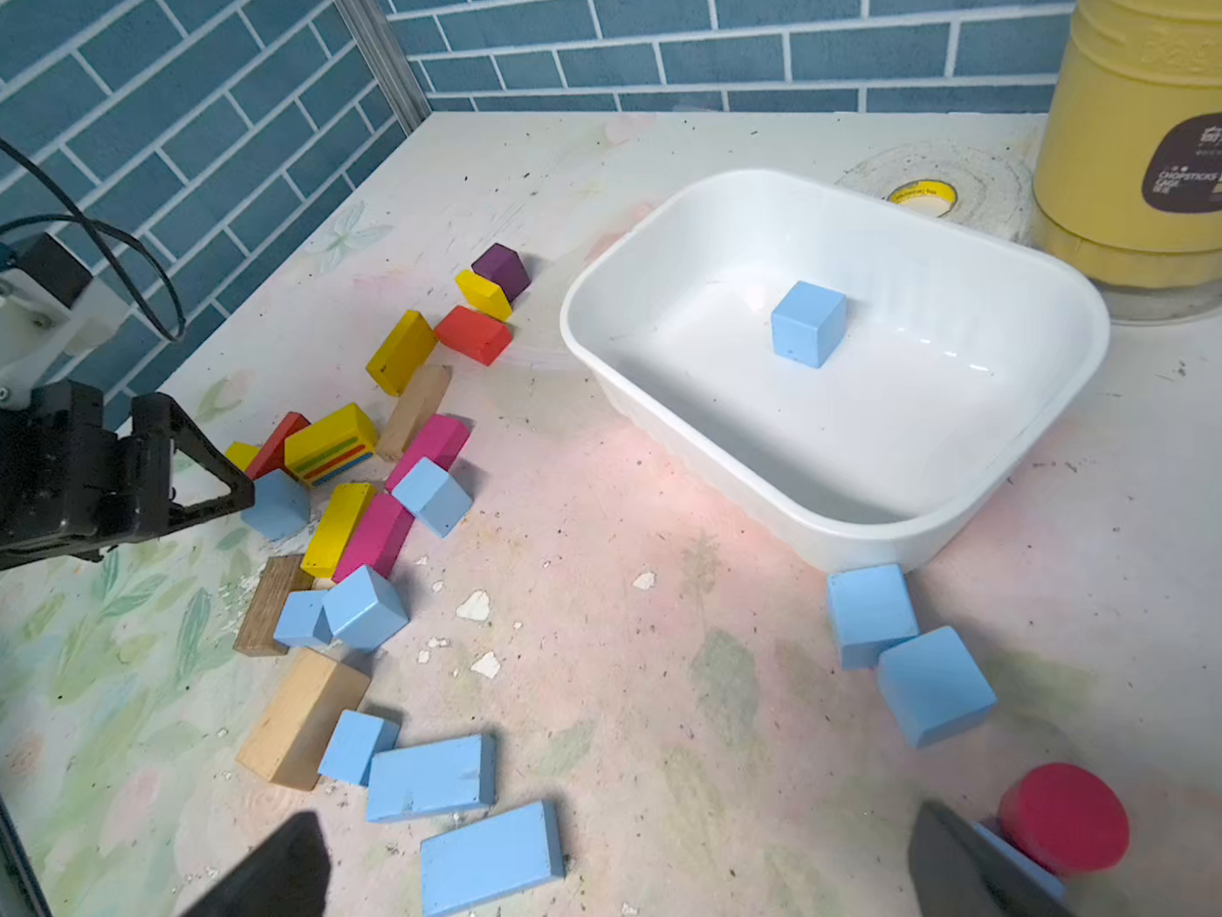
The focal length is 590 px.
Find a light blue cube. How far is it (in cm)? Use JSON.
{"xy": [806, 324], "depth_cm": 33.1}
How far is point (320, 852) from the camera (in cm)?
9.3
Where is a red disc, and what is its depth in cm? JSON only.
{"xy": [1062, 815], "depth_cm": 19.1}
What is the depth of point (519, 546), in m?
0.35
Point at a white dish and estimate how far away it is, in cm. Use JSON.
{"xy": [865, 451], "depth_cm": 31.3}
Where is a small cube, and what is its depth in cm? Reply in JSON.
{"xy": [940, 699], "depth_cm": 21.9}
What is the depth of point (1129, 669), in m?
0.23
